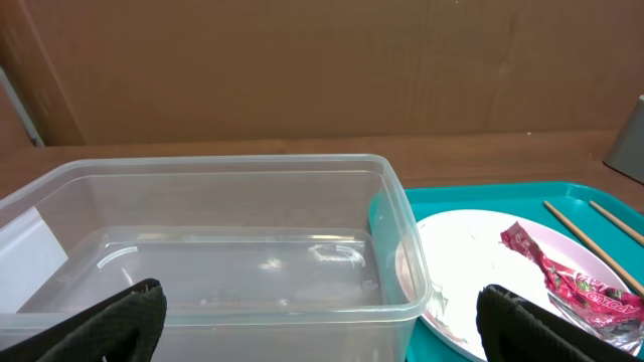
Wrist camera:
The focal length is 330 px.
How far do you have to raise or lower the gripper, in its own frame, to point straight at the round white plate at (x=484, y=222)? down: 0.129 m
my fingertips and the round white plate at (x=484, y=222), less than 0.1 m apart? no
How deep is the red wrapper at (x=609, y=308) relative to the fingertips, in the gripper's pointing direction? roughly 0.110 m
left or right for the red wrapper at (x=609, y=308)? right
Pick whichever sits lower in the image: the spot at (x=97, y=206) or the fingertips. the fingertips
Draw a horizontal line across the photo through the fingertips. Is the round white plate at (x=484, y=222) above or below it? above
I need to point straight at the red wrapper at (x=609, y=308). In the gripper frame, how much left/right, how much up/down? right: 0.220 m and down: 0.124 m
